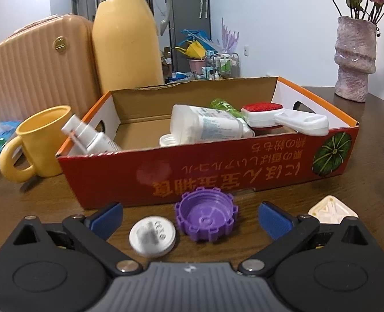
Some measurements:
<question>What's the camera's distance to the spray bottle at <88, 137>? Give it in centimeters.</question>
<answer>20.7 centimeters</answer>
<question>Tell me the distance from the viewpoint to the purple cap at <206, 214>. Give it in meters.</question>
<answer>0.187 meters</answer>
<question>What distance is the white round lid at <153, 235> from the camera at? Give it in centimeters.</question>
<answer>17.1 centimeters</answer>
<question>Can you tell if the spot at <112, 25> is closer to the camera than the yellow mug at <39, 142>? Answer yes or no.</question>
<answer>No</answer>
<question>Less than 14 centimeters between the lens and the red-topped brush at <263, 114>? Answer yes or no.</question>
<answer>No</answer>
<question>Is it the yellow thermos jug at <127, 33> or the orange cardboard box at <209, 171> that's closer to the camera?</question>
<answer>The orange cardboard box</answer>
